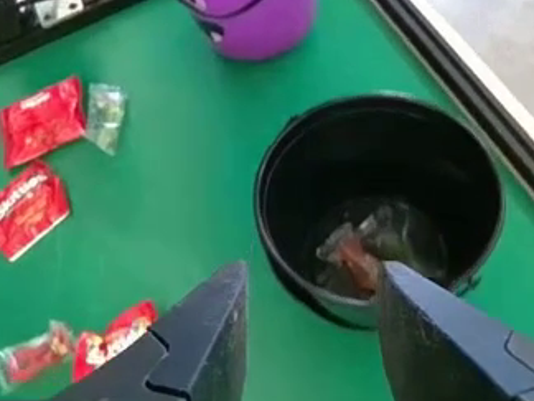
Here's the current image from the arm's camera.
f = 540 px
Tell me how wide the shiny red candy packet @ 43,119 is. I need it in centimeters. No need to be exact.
roughly 9 cm
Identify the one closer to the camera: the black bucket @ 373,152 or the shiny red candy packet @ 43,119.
the black bucket
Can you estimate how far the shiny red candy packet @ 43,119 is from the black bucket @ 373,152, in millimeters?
roughly 334 mm
